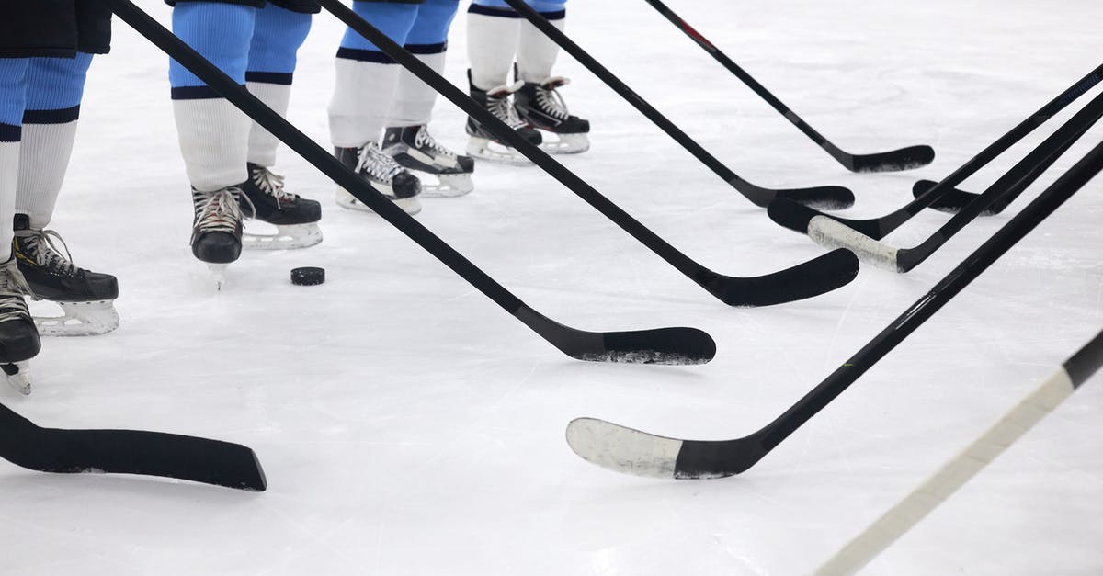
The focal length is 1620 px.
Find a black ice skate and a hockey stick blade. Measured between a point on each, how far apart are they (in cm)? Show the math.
Black ice skate: pixel (64, 285), depth ~ 338.4 cm
Hockey stick blade: pixel (624, 344), depth ~ 324.8 cm
Difference in the image plane ~ 116.9 cm
Depth difference = 338.4 - 324.8 = 13.6 cm
Straight-line distance = sqrt(difference in the image plane**2 + depth difference**2) = sqrt(116.9**2 + 13.6**2) = 117.7 cm
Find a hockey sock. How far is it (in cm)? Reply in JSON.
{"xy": [49, 132], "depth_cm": 333.2}
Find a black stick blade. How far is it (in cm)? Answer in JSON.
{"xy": [660, 451], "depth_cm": 279.4}
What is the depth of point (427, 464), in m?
2.854
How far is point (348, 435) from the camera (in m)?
2.955
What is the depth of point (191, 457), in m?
2.739
